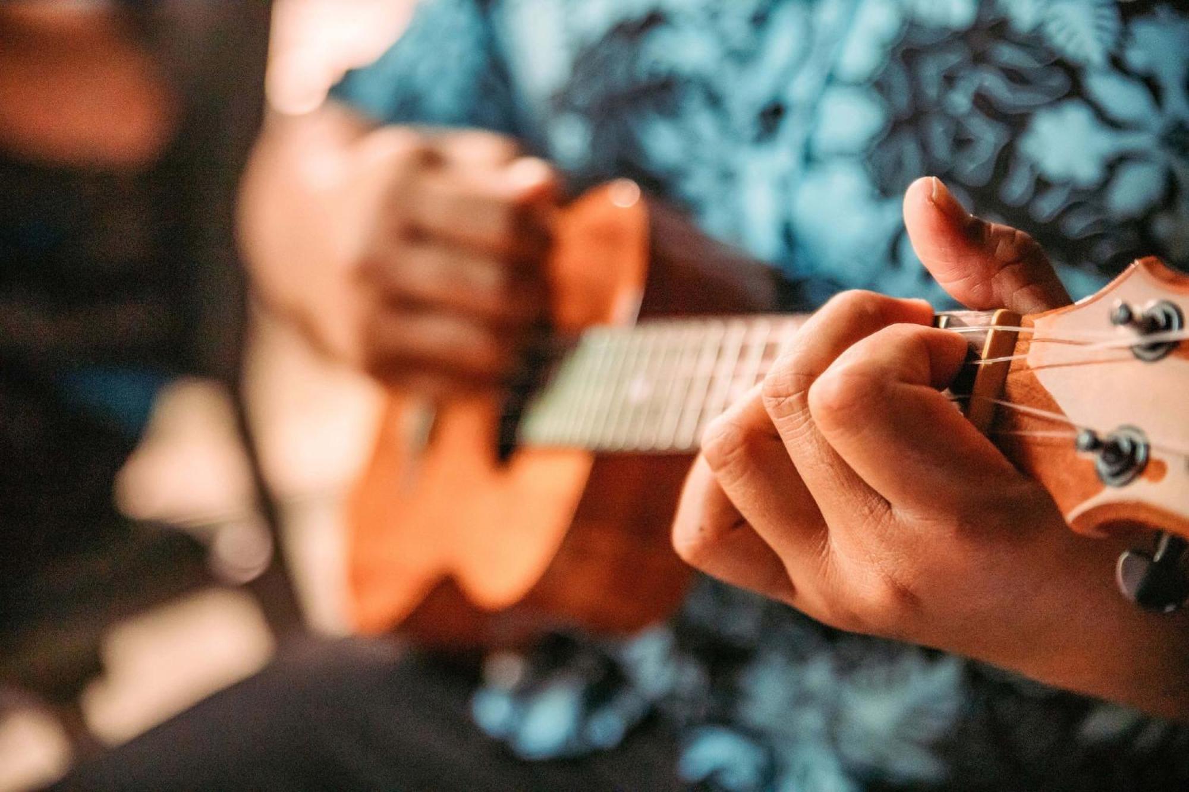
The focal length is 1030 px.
I'd like the distance from the camera to the spot at pixel (447, 6). I need it in centimeters. Tell me briefly.
Answer: It's about 57.5 cm away.
From where this photo was taken, how far away is the ukulele neck in centimeters? Tell me briefly.
Answer: I'd say 37.0 cm.
What's the depth of the wooden ukulele body in this frame in centimeters? Tell me briefly.
Answer: It's roughly 44.8 cm from the lens.
